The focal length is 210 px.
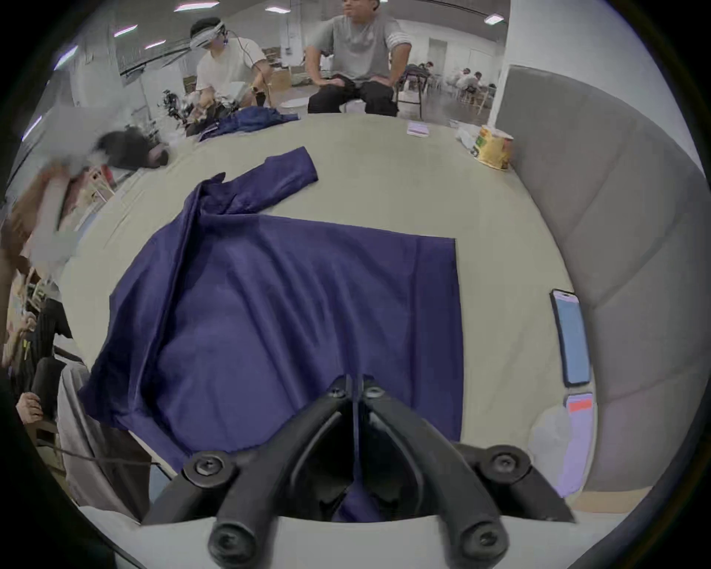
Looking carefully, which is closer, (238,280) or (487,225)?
(238,280)

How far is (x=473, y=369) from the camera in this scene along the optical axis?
202 mm

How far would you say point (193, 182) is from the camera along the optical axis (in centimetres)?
42.5

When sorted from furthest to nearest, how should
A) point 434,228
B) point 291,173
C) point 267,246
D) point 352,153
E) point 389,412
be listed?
point 352,153 → point 291,173 → point 434,228 → point 267,246 → point 389,412

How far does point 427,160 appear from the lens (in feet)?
1.47

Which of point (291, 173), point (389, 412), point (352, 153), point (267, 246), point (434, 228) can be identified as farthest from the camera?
point (352, 153)

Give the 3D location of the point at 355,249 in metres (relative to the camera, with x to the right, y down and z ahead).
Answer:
(0.000, -0.047, 0.277)

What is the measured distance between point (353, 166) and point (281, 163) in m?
0.16

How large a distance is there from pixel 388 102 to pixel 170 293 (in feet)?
3.83

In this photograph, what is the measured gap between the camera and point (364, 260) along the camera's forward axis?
269 millimetres

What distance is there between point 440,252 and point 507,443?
0.27 m

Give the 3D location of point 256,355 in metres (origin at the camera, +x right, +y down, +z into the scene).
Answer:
(-0.110, 0.078, 0.208)

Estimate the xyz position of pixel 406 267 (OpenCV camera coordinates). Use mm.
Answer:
(65, -22, 264)

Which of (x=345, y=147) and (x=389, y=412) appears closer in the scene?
(x=389, y=412)

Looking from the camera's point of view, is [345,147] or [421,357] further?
[345,147]

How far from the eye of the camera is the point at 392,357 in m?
0.21

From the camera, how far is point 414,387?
19.2 cm

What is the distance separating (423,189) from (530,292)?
269 mm

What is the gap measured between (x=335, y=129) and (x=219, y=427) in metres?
0.77

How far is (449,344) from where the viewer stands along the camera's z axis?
21.4cm

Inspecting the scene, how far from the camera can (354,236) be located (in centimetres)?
28.8

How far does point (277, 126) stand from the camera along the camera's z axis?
62.0cm

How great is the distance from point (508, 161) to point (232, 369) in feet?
2.62
